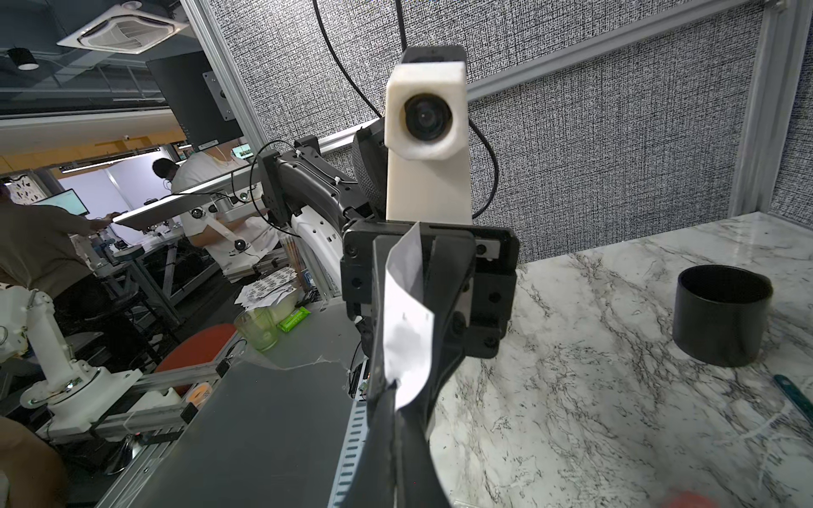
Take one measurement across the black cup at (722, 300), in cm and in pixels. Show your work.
Actual size: about 12.6 cm
Opposite edges: (711, 363), (728, 266)
Size in pixels = sqrt((728 - 711)^2 + (363 - 266)^2) = 98 px
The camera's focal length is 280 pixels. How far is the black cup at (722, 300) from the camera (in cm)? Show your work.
Distance = focal length * actual size / size in pixels = 280 * 12.6 / 98 = 36.0 cm
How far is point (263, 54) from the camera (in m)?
0.643
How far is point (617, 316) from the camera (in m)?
0.498
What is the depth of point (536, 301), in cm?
59.3
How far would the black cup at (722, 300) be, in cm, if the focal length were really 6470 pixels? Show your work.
Distance = focal length * actual size / size in pixels = 6470 * 12.6 / 98 = 831.9 cm
